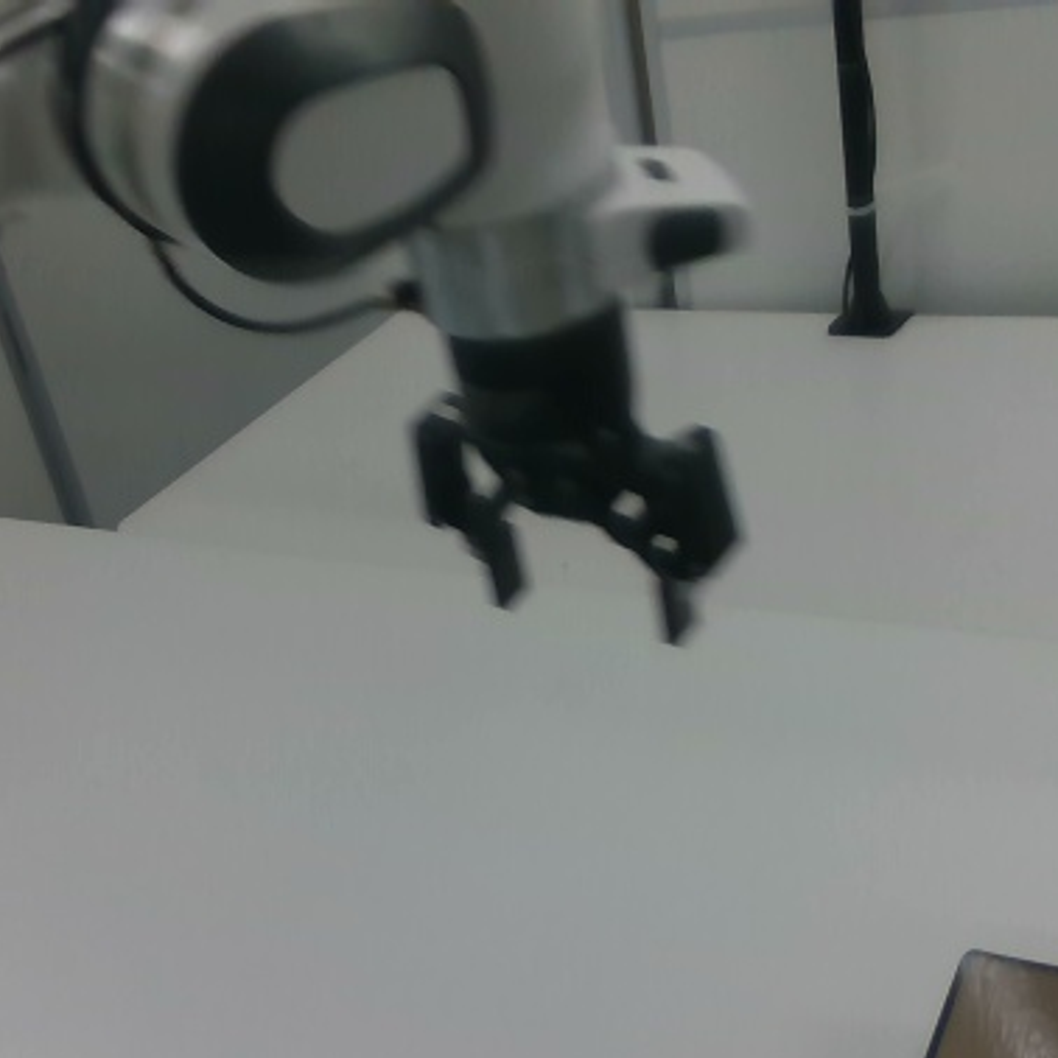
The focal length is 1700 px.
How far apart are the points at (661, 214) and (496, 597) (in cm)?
21.8
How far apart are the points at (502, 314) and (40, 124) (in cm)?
17.9
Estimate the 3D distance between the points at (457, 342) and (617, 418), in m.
0.071
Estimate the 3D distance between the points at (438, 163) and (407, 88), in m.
0.028
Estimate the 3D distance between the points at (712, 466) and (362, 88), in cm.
22.7
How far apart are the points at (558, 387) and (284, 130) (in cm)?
17.1
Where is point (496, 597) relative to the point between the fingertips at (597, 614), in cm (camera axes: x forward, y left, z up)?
1.3, 4.7, 0.8
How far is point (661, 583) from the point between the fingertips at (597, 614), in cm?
5.9
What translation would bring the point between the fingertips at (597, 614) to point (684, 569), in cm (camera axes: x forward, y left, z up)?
-6.0, -3.4, 1.7
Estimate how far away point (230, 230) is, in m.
0.551
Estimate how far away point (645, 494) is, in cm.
73.3
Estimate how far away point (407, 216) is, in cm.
57.6
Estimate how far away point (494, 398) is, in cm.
67.3
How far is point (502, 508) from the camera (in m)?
0.743
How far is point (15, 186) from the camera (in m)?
0.618
